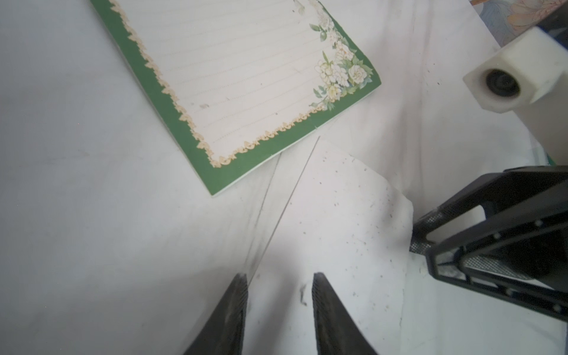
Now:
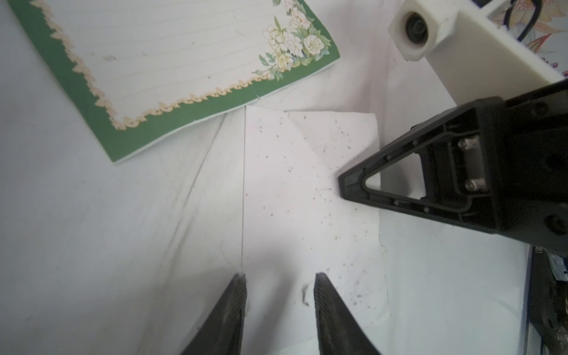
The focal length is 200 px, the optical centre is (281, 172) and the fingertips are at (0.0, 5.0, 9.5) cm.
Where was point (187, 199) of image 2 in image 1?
[257, 221]
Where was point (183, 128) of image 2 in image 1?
[264, 163]
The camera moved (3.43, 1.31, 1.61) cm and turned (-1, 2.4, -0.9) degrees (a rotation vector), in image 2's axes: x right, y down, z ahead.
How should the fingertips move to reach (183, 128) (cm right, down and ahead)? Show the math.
Same point in image 1: (264, 163)
Lens distortion: small
With the camera's turn undone = (264, 163) rotated by (1, -2.4, 0.9) degrees = (256, 159)
Disparity in x = 256 - 183 = 73 px
Pixels from centre = 256 - 281 = -25 px
Depth = (focal length · move right - pixels from centre · move ahead) / disparity = (200 · 3.43 - (-25) · 1.61) / 73 = (686 - (-40.25)) / 73 = 726.25 / 73 = 9.9 cm
Right of the camera = (x - centre x) · depth / focal length = (183 - 281) · 9.9 / 200 = -4.9 cm
Down from the camera = (y - centre y) · depth / focal length = (128 - 172) · 9.9 / 200 = -2.2 cm
From the fingertips = (right, down, depth) - fingertips = (-4.9, -2.2, 9.9) - (0.0, 5.0, 9.5) = (-4.9, -7.2, 0.4) cm
Between the fingers? no
